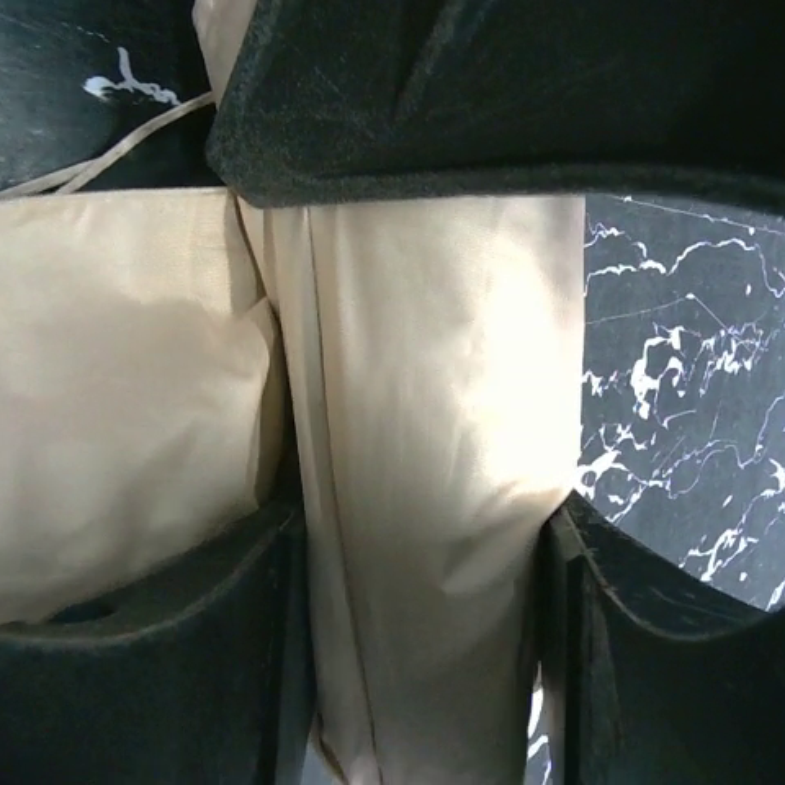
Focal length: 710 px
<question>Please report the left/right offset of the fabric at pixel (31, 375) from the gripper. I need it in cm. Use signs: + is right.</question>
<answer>-5.9</answer>
